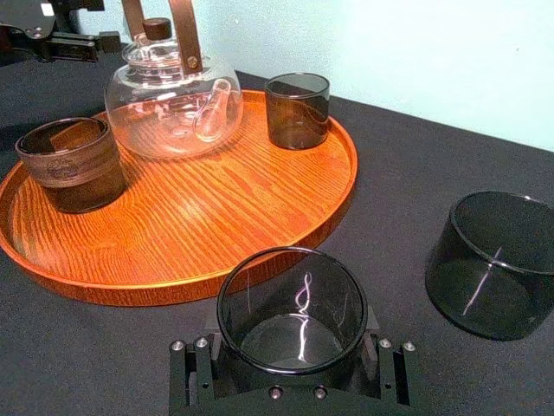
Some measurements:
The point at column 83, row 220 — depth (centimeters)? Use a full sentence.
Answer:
Along the camera's viewing axis, the point at column 83, row 220 is 28.3 centimeters out.
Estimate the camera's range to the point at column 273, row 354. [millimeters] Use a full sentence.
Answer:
The distance between the lens and the point at column 273, row 354 is 184 millimeters.
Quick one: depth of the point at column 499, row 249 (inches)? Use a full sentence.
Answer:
The point at column 499, row 249 sits 8.6 inches from the camera.
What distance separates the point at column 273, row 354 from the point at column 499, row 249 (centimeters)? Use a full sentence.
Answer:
The point at column 273, row 354 and the point at column 499, row 249 are 15.9 centimeters apart.
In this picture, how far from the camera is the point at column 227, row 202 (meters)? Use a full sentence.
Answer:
The point at column 227, row 202 lies at roughly 0.297 meters from the camera.
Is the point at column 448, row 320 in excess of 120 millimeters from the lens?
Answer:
yes
